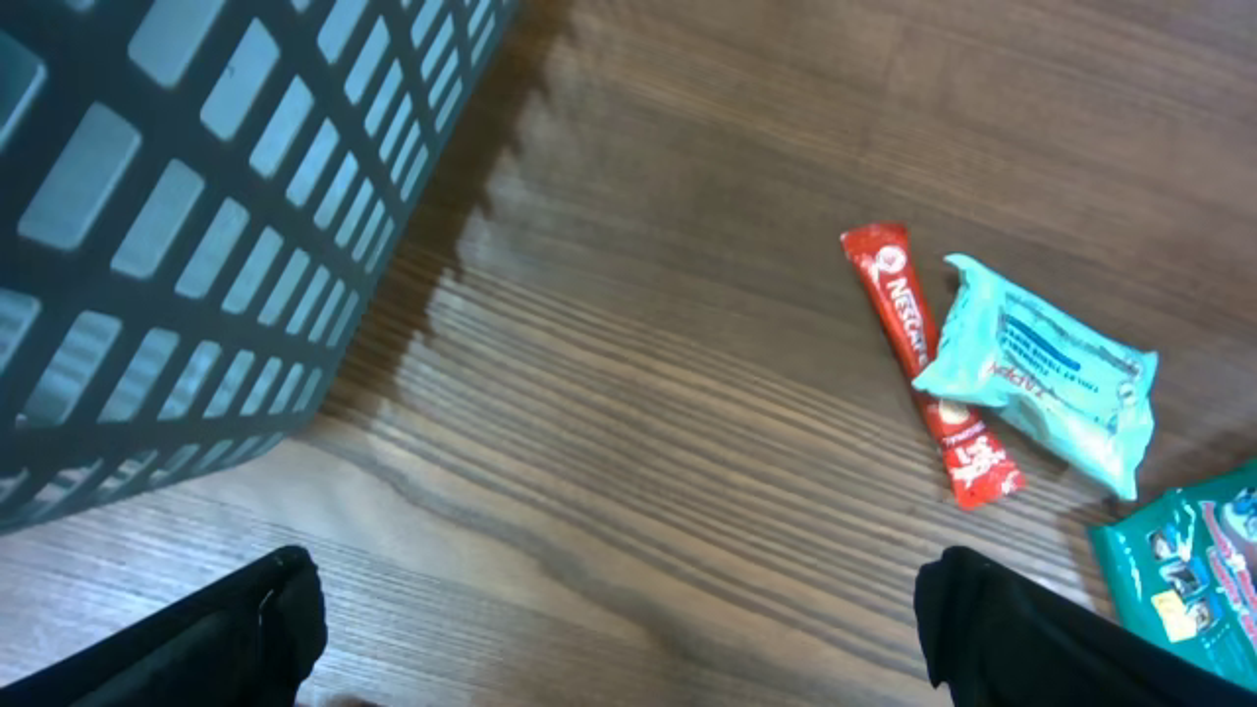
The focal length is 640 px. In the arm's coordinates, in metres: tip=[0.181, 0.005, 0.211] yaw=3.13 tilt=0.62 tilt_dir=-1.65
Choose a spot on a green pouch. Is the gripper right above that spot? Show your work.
Green pouch: pixel (1175, 552)
Going straight down, the gripper lands at: (606, 494)
Error right in the image: about 0.282 m
Error up in the image: about -0.026 m
Image right, in the arm's axes = (cos(yaw), sin(yaw)) = (cos(3.13), sin(3.13)) = (-1.000, 0.012)
Image up, in the arm's axes = (-sin(yaw), cos(yaw)) = (-0.012, -1.000)
Move = error right * image right + error up * image up = 0.282 * (-1.000, 0.012) + (-0.026) * (-0.012, -1.000) = (-0.282, 0.029) m
Goal = tip + move = (0.181, 0.005) + (-0.282, 0.029) = (-0.101, 0.034) m
Distance to move = sqrt((-0.282)^2 + 0.029^2) = 0.283 m
Lined up (within 0.02 m)? 0.283 >= 0.02, so no
